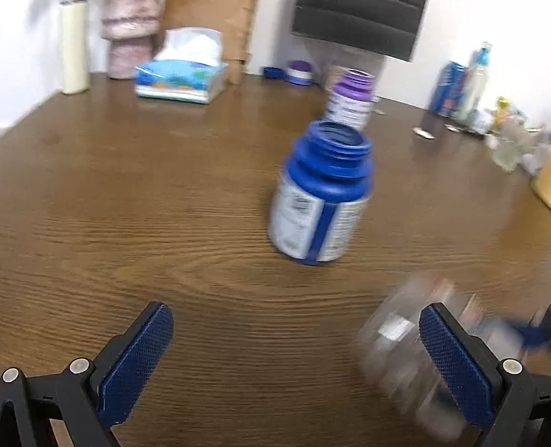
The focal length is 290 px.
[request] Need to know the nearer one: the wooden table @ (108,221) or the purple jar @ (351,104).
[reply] The wooden table.
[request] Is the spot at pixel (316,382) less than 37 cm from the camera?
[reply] Yes.
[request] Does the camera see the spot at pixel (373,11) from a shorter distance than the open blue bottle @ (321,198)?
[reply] No.
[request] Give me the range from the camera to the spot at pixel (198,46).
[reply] Around 42.4 cm.
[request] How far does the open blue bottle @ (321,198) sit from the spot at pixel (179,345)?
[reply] Around 13.0 cm.
